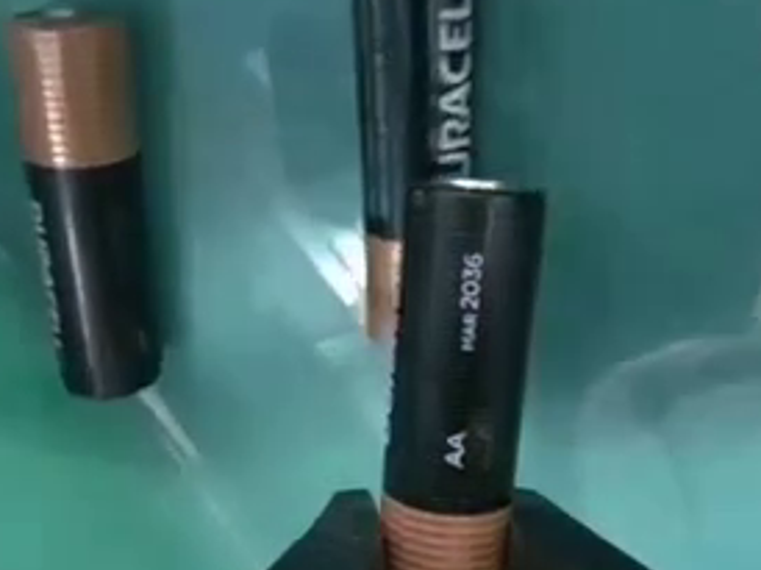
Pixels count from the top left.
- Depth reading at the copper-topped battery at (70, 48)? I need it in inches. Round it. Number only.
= 4
